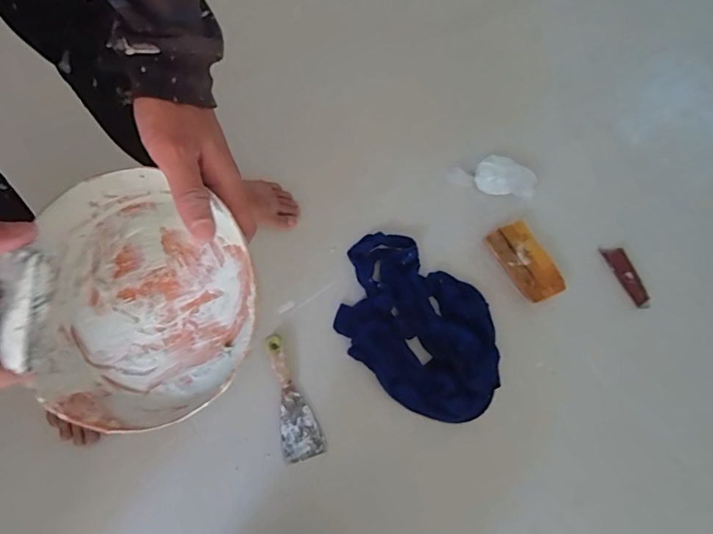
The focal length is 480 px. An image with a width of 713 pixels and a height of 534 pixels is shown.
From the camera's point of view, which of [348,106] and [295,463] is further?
[348,106]

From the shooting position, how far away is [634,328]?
99.8 cm

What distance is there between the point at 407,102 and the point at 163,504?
4.284 ft

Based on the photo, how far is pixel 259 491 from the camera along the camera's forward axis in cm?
75.7

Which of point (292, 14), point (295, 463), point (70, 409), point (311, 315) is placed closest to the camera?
point (70, 409)

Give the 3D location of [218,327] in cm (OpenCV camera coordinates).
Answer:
(-10.5, 4.6, 36.0)

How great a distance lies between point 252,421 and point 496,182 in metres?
0.69

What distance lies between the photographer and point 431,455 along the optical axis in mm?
780

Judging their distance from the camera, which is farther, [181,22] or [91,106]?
[91,106]

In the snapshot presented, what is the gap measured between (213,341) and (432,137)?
133.7 centimetres

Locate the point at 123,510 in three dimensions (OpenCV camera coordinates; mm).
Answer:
(-381, 397, 766)

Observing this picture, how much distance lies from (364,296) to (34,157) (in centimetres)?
57.4

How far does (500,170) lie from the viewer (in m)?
1.05

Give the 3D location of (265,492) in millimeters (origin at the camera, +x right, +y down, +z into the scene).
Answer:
(-144, 357, 756)

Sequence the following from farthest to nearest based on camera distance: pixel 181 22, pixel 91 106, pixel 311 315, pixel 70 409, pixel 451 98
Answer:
1. pixel 451 98
2. pixel 311 315
3. pixel 91 106
4. pixel 70 409
5. pixel 181 22

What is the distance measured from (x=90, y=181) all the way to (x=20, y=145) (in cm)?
41.1

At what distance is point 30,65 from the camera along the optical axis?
2.052ft

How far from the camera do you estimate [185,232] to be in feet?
1.20

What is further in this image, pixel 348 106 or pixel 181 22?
pixel 348 106

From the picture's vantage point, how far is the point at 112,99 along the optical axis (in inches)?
26.56

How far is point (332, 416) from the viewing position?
0.81m

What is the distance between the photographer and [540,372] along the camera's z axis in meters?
0.95

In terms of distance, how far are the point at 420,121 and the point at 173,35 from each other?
1.34 metres
